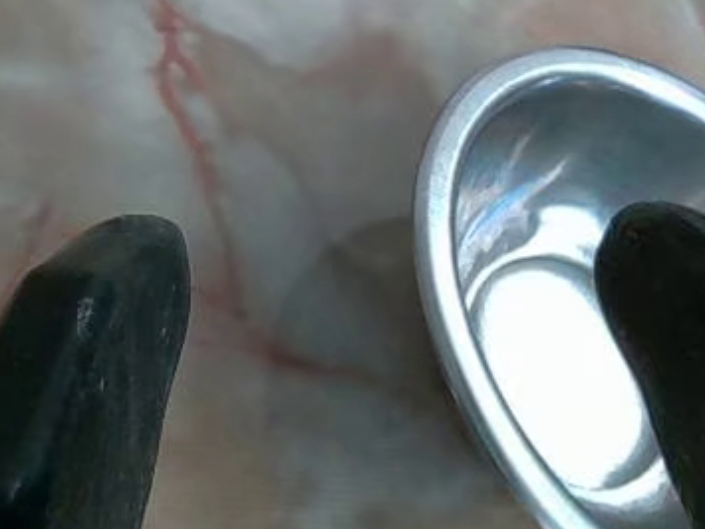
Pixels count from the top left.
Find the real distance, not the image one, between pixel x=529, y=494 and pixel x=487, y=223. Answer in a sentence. A straight line from pixel x=529, y=494 to pixel x=487, y=223 would be 8.1 centimeters long.
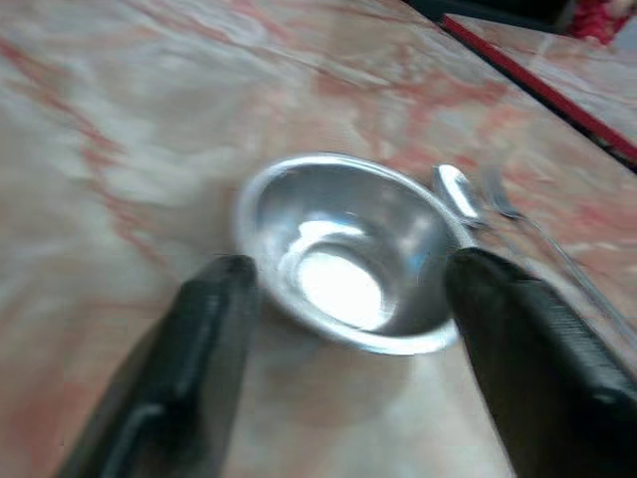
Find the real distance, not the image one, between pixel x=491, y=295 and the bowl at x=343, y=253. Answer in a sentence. A straight line from pixel x=491, y=295 to the bowl at x=343, y=253 would be 14.1 centimeters long.
